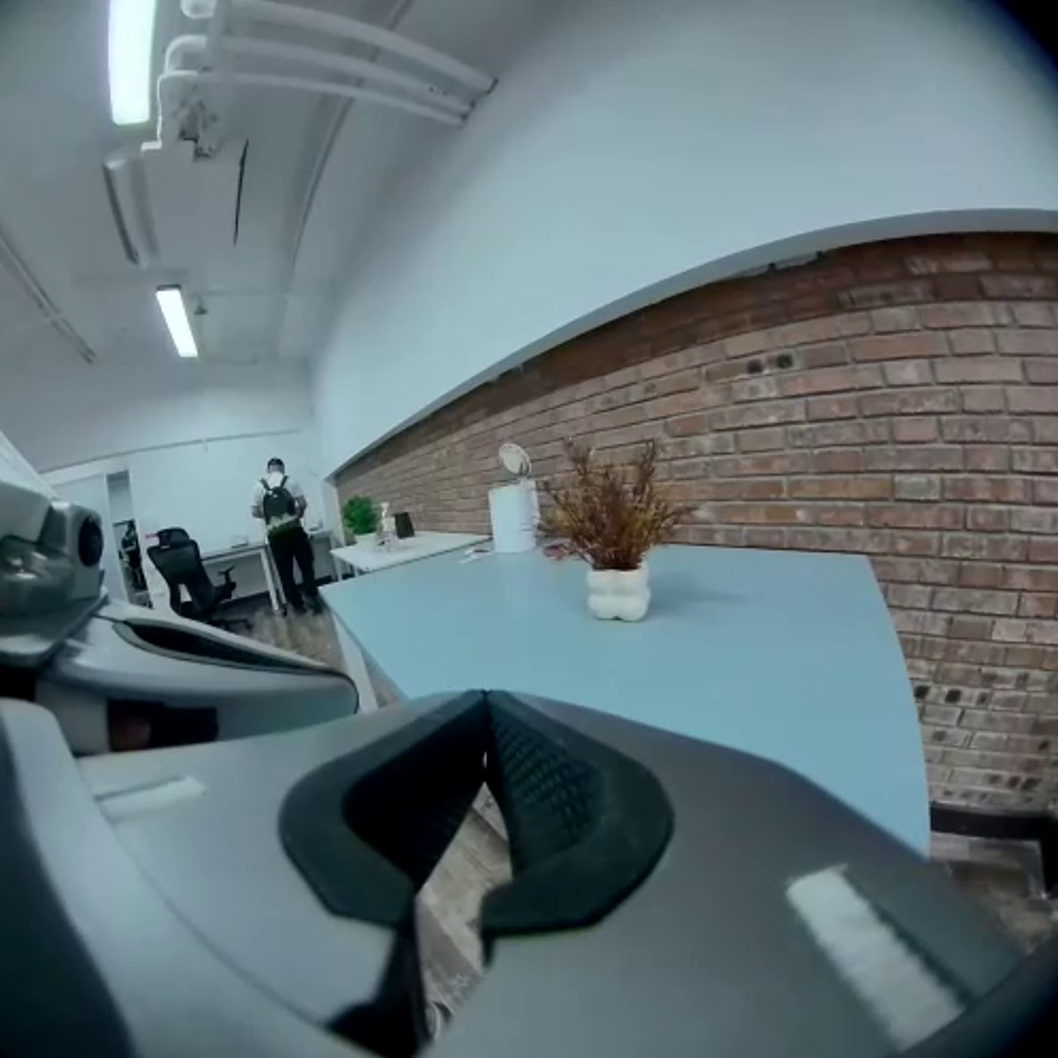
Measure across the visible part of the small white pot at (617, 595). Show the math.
Real size ≈ 8.9 cm
Edges: (586, 597), (648, 591)
Apparent size = √((648 − 586)² + (597 − 591)²) = 62 px
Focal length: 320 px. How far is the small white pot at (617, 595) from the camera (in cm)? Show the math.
Depth = focal length × real size / apparent size = 320 × 8.9 / 62 = 45.9 cm
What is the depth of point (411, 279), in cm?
137.5
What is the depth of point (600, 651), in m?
0.37
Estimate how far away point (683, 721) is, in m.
0.23
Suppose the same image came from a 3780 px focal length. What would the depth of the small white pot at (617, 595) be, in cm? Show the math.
Depth = focal length × real size / apparent size = 3780 × 8.9 / 62 = 542.6 cm
